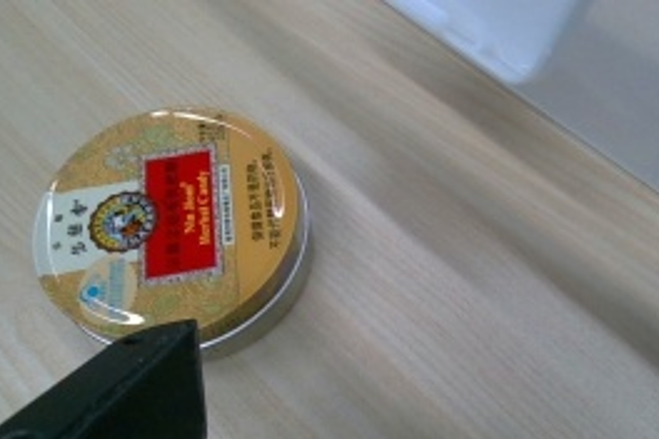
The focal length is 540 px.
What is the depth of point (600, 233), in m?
0.16
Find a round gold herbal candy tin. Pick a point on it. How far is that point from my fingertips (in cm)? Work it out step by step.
Where the fingertips would meet: at (446, 330), depth ≈ 11.2 cm
Round gold herbal candy tin: at (170, 230), depth ≈ 13.9 cm
Ahead = object depth − fingertip depth = 13.9 − 11.2 = 2.7 cm
Right of the fingertips ≈ -6.9 cm
Down from the fingertips ≈ -2.4 cm
Distance = √(ahead² + right² + down²) = √(2.7² + (-6.9)² + (-2.4)²) = 7.8 cm
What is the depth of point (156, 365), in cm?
7.2
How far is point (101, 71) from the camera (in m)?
0.19
